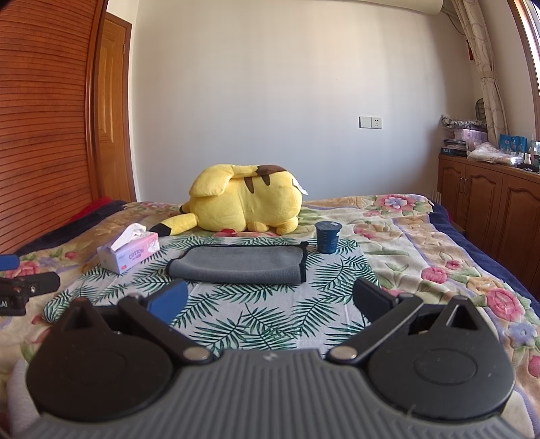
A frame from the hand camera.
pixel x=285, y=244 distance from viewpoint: 0.65 meters.
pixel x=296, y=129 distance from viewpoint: 1.65 meters.
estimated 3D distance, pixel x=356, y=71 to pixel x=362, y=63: 0.08 meters.
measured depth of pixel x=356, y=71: 1.46 meters.
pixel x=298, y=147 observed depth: 1.68 meters.
